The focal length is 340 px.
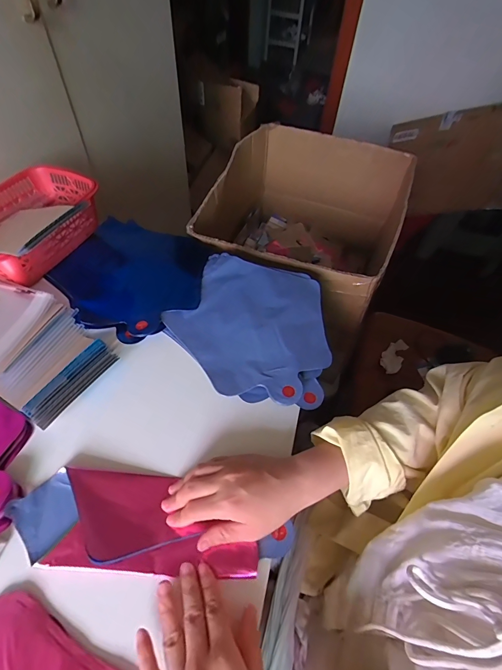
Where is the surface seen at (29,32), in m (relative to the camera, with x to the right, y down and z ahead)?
(-0.349, -0.476, 0.541)

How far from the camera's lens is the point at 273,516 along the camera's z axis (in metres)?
0.328

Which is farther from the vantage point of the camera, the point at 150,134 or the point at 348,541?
the point at 150,134

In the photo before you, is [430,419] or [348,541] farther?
[348,541]

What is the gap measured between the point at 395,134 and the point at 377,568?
2.677m

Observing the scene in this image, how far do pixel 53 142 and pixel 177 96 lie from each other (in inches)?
21.51

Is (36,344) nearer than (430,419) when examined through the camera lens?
No

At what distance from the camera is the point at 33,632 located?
0.292m

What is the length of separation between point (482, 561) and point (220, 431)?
0.270 metres

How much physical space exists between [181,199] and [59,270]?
752mm

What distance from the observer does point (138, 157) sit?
1062mm

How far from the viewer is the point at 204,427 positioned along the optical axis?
16.44 inches

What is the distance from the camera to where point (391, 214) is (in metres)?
1.063

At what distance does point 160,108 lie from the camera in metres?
1.025

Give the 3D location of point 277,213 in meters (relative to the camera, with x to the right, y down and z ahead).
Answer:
(0.086, -0.399, 1.129)

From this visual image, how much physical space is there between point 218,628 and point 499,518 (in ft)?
0.770

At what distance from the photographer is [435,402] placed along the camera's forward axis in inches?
14.70

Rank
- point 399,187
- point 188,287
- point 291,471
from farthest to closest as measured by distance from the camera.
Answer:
point 399,187
point 188,287
point 291,471

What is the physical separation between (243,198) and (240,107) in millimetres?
872

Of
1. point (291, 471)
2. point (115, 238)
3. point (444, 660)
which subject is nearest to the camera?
point (444, 660)

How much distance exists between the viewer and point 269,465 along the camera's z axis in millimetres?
350

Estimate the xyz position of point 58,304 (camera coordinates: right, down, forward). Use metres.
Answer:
(-0.263, -0.042, 0.470)

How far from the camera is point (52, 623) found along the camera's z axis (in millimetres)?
297
